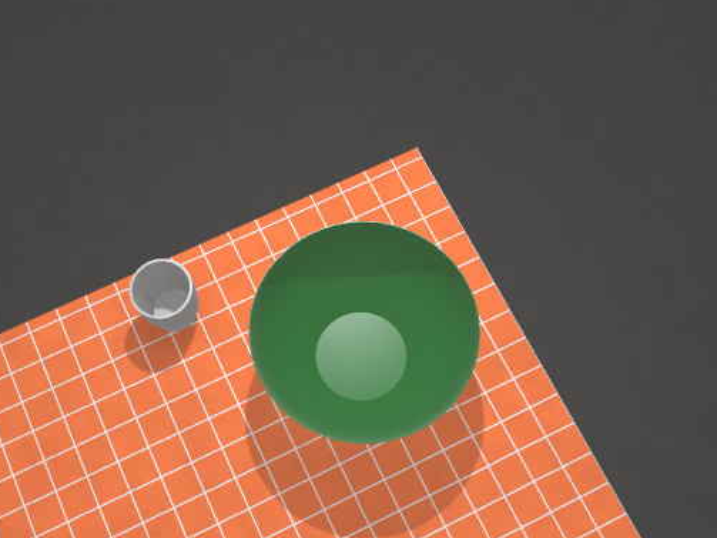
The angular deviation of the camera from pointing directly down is 20 deg.
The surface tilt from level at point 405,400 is 52 deg.
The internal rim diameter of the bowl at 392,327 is 254 millimetres.
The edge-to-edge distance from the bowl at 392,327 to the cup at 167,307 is 88 millimetres.
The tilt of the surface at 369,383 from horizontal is 0 deg.
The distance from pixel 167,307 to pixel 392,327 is 290 millimetres.
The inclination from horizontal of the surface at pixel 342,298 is 49 deg.
